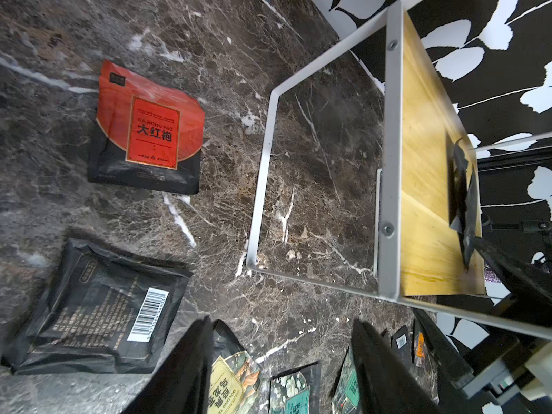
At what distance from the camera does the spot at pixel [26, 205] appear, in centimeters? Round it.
16 centimeters

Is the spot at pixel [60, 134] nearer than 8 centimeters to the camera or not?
no

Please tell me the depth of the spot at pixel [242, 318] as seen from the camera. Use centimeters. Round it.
25 centimeters

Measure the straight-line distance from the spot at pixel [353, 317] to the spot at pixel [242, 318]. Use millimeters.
217 millimeters

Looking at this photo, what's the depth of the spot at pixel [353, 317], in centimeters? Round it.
38 centimeters

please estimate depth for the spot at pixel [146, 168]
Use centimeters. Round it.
20 centimeters

